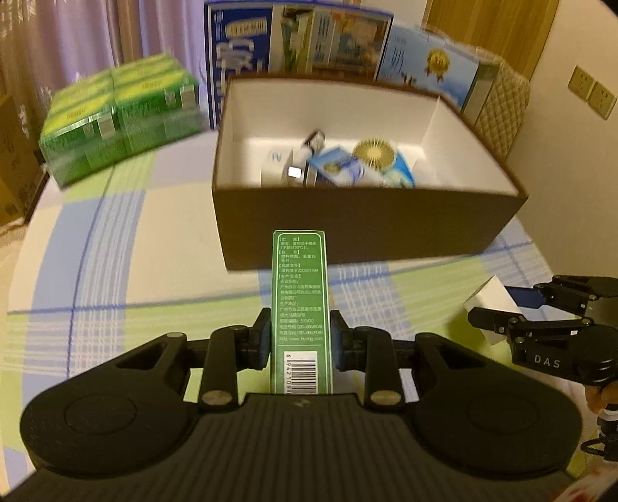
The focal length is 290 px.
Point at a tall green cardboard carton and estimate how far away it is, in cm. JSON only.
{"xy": [301, 309], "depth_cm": 14.1}
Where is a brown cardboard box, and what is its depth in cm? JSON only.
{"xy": [367, 228], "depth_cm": 26.5}
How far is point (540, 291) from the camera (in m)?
0.189
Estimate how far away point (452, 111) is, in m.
0.376
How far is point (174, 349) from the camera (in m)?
0.081
